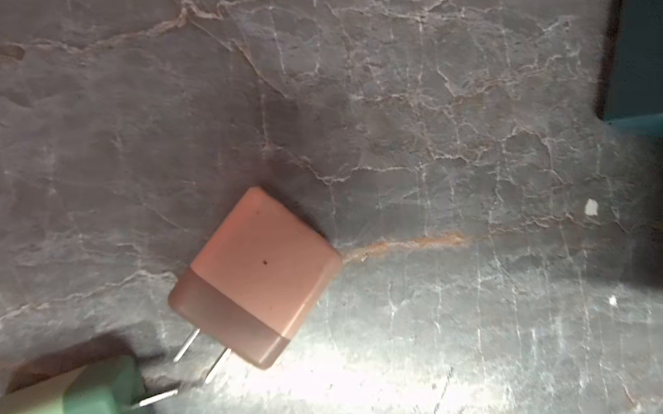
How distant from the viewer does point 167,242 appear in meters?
0.169

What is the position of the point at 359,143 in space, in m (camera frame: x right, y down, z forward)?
(0.012, -0.024, 0.174)

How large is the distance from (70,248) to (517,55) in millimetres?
186

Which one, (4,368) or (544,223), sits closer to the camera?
(4,368)

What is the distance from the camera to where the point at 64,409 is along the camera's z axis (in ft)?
0.470

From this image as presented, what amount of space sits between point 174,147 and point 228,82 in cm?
3.0

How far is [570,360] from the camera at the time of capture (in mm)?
195

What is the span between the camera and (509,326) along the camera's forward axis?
0.621ft

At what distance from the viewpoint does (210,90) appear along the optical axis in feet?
0.543

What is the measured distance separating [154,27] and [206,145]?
4.2 cm

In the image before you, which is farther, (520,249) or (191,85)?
(520,249)

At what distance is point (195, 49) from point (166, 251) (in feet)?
0.229

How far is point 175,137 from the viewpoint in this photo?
166 millimetres

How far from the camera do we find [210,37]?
0.164 m

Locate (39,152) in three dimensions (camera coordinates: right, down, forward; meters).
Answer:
(-0.099, -0.018, 0.160)

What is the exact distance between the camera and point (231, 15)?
0.164 meters

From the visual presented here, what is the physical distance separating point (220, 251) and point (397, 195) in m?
0.072

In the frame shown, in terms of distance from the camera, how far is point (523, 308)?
189 mm

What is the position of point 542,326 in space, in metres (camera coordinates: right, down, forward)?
(0.096, 0.051, 0.191)

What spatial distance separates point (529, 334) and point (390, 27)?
0.138m
